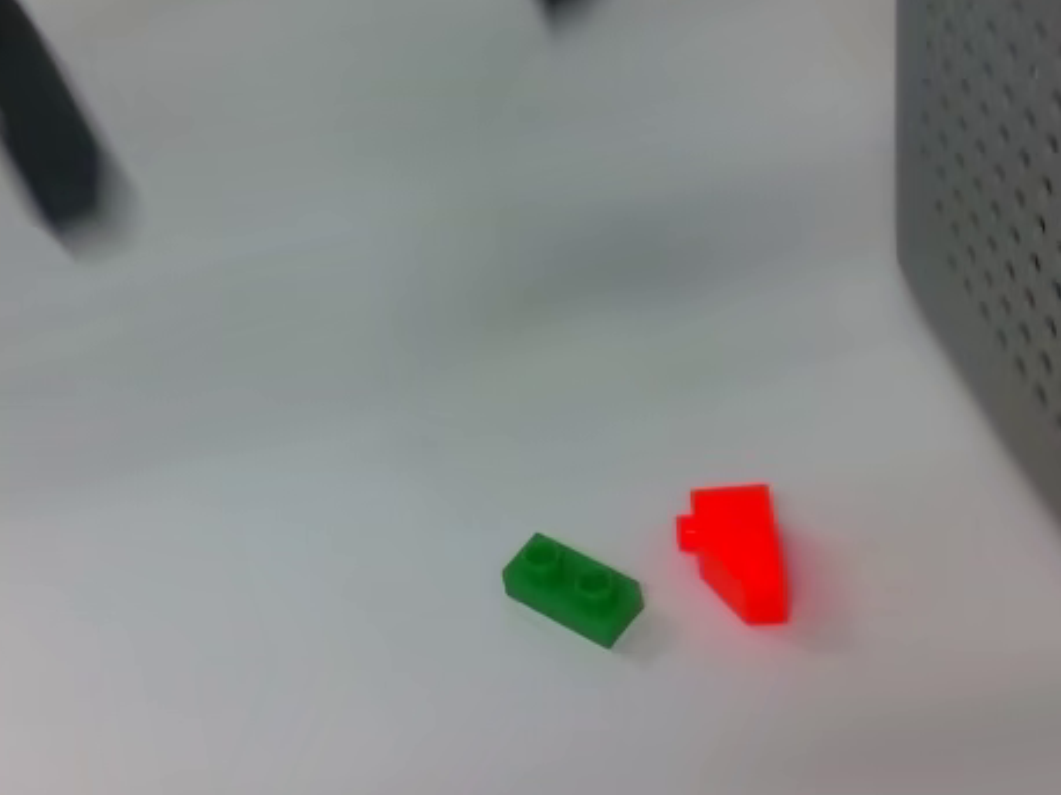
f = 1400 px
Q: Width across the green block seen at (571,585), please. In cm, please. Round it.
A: Best guess: 2 cm.
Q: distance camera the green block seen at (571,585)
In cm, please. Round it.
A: 34 cm or so.
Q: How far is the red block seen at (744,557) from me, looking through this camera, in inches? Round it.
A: Estimated at 13 in.
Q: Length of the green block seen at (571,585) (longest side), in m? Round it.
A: It comes to about 0.03 m.
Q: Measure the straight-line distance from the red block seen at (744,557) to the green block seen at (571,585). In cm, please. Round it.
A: roughly 4 cm
